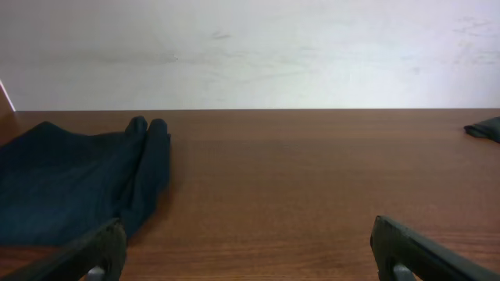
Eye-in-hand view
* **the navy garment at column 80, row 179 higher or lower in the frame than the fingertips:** higher
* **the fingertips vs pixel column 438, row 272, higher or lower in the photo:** higher
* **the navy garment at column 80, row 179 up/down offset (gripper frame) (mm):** down: 103
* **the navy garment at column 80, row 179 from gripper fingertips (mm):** 292
